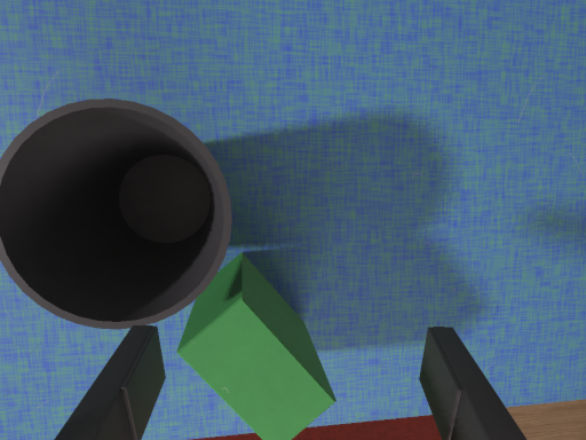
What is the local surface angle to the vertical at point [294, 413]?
approx. 90 deg
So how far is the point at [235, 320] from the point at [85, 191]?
approx. 10 cm
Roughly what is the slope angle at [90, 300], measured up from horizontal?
approx. 83 deg
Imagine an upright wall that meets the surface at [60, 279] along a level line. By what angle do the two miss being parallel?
approx. 8 deg
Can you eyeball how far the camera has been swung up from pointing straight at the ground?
approx. 10 deg
